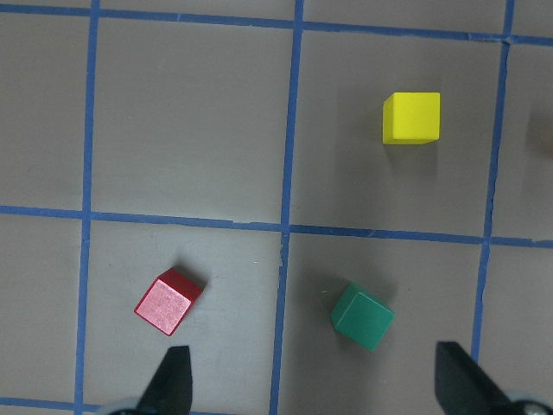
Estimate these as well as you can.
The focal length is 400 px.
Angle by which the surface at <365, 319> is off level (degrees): 1
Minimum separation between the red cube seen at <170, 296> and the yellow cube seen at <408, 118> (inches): 10.5
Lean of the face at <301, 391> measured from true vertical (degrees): 90
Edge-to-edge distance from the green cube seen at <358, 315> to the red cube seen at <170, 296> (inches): 6.0
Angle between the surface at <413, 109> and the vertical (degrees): 88
